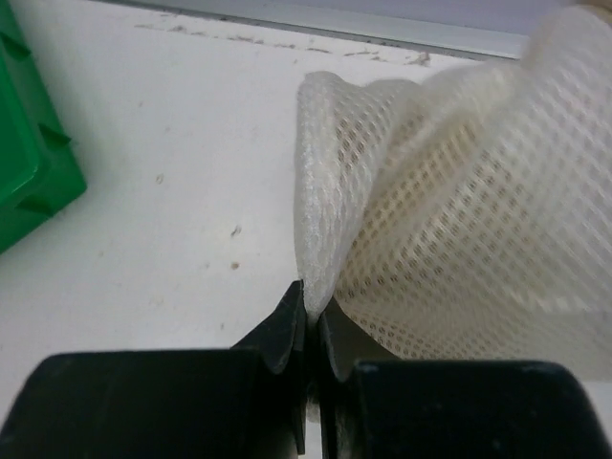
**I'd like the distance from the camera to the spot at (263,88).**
12.8 in

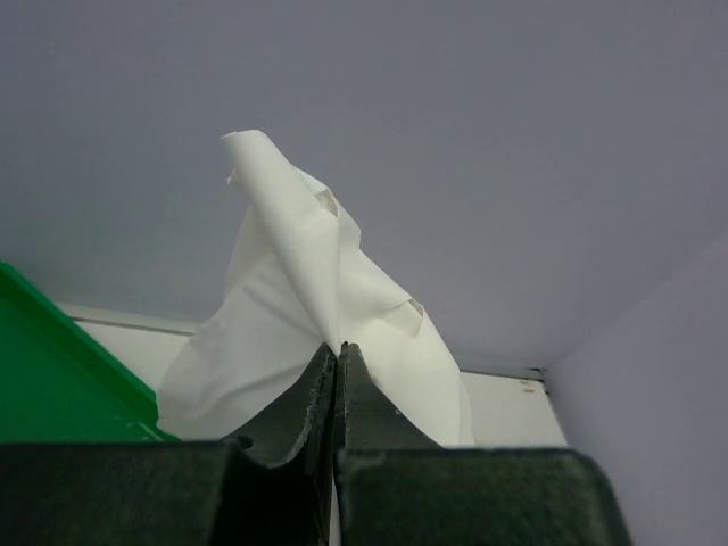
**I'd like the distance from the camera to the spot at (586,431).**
35.2 in

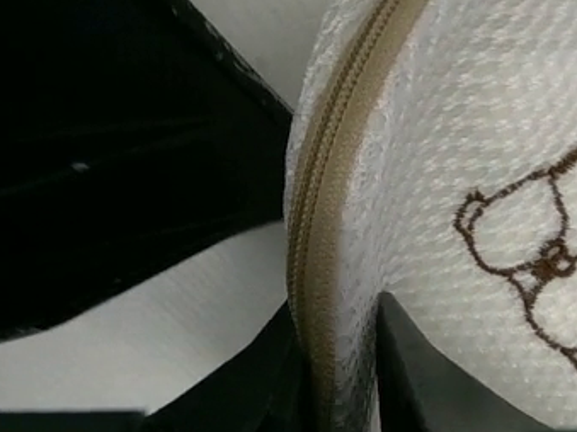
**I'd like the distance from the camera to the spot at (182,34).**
4.4 in

